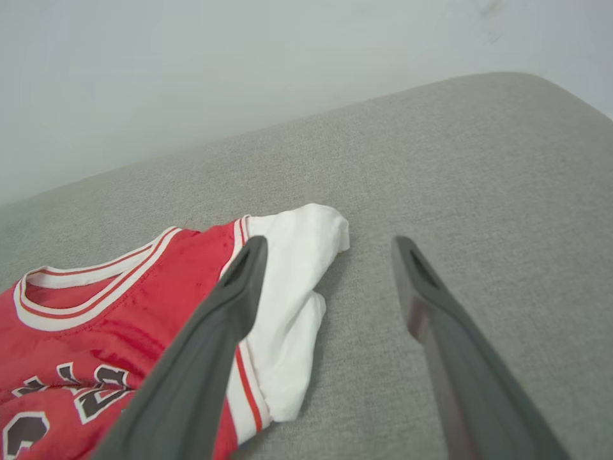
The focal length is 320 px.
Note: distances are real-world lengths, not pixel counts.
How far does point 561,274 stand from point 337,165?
203mm

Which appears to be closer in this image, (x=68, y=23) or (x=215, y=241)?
(x=215, y=241)

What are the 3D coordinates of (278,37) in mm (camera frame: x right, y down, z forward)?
(-44, -306, 489)

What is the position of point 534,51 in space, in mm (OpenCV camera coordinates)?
(404, -317, 513)

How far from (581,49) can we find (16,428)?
0.861 meters

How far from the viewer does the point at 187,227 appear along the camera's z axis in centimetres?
30.3

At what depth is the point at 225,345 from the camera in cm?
7.1

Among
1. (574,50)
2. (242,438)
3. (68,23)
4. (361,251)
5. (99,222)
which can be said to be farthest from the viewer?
(574,50)

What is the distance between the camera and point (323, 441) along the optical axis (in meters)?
0.167

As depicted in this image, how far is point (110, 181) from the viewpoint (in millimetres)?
427

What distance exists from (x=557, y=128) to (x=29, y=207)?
653 mm

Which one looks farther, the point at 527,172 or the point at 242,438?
the point at 527,172

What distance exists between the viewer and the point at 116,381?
0.604ft

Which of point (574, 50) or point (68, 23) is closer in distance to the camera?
point (68, 23)

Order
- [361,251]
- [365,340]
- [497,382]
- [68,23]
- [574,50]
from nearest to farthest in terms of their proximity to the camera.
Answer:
[497,382] → [365,340] → [361,251] → [68,23] → [574,50]

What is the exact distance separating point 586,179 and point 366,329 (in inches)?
8.38

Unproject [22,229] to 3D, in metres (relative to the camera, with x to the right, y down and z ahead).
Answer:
(-0.360, -0.001, 0.399)

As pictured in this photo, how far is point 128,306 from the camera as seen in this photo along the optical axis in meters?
0.238

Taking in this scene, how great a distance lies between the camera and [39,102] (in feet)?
1.770

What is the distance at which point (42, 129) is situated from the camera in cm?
57.3

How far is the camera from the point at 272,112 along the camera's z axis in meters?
0.574

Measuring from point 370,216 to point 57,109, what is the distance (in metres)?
0.605

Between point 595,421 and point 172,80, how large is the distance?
0.636 m
